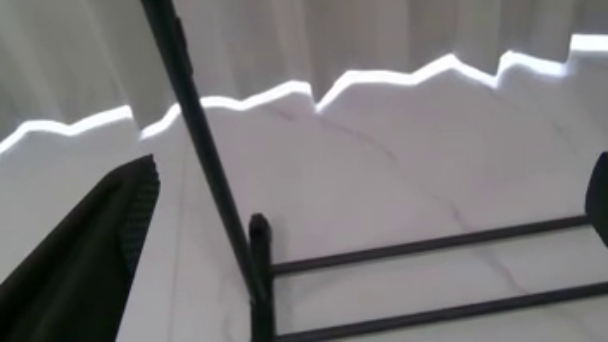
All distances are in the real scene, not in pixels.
Based on this photo, what's the distance between the point at (510,145) and the point at (562,66)?
The Euclidean distance from the point at (510,145) to the point at (562,66) measures 1.1 ft.
Tell me the distance from the viewpoint to the point at (94,128).
The point at (94,128) appears at a camera distance of 4.5 ft.
Find which of the point at (510,145) and the point at (562,66) lies farther from the camera.
Out of the point at (510,145) and the point at (562,66), the one further from the camera is the point at (562,66).
If I'm looking through this camera, how far away is the point at (361,130)?
The camera depth at the point at (361,130) is 4.1 ft.
Which is closest to the camera between the point at (265,92) and the point at (234,173)?
Of the point at (265,92) and the point at (234,173), the camera is closer to the point at (234,173).
Between the point at (94,128) and the point at (265,92), what's the distance?
The straight-line distance between the point at (94,128) and the point at (265,92) is 1.4 ft.
Compute the depth of the point at (213,66) in camera coordinates.
The distance between the camera and the point at (213,66) comes out to 4.3 ft.
distance from the point at (234,173) to the point at (361,130)?
The distance from the point at (234,173) to the point at (361,130) is 1.0 ft.
